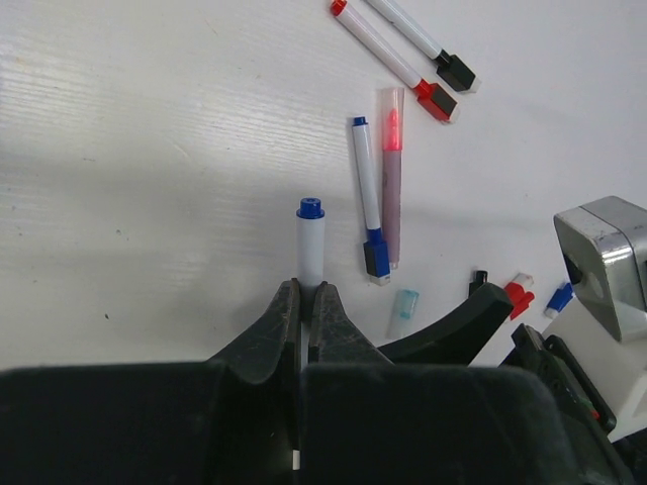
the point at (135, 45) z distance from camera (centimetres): 18.2
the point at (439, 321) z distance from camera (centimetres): 19.9
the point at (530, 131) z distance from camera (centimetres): 32.1
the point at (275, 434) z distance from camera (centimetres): 6.9
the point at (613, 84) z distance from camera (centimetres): 36.0
